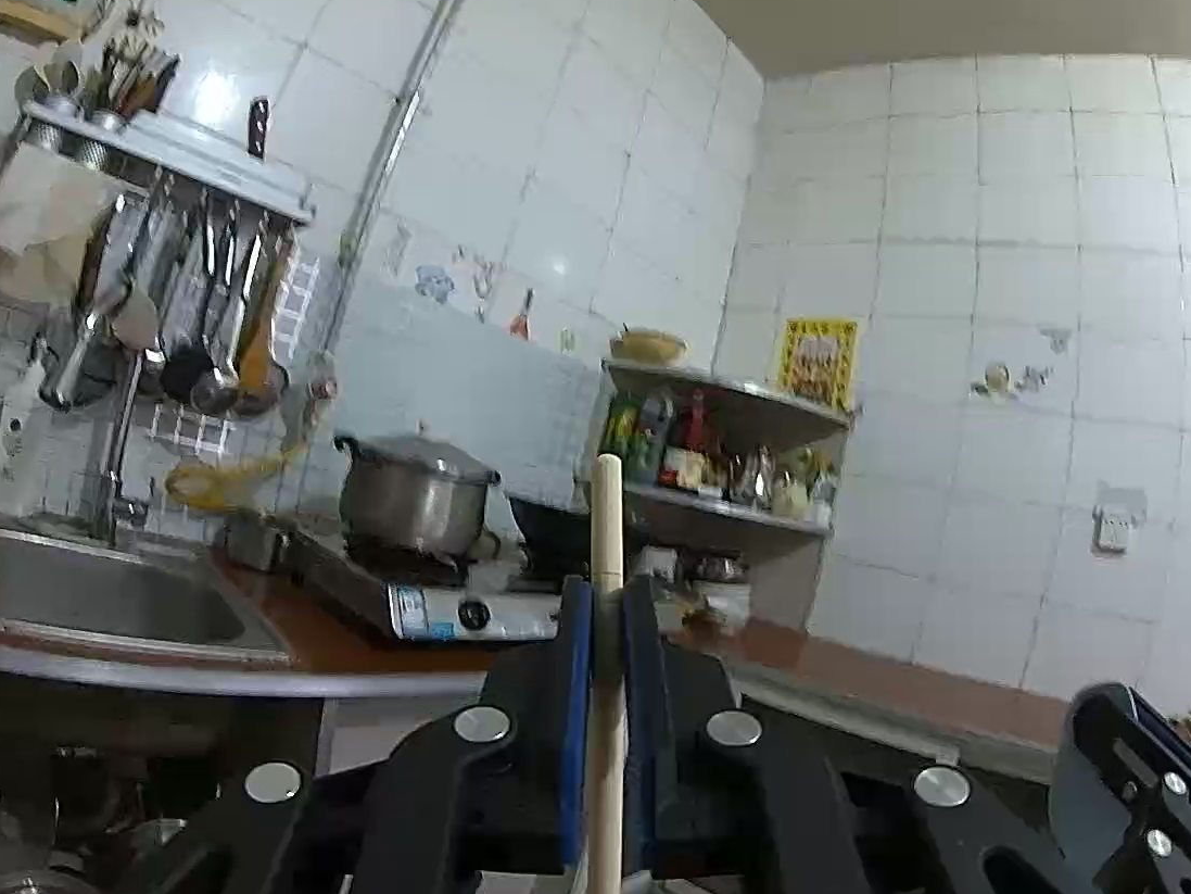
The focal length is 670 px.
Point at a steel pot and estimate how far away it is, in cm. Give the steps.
Pixel: (416, 492)
Edges: (346, 476), (485, 507)
Span in the image = sqrt((485 - 346)**2 + (507 - 476)**2) = 142 px
Actual span ~ 23.4 cm
Depth = focal length * actual span / span in the image = 670 * 23.4 / 142 = 110.4 cm
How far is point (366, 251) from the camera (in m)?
1.294
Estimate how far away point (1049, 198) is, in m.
1.614
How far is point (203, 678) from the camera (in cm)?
58.2
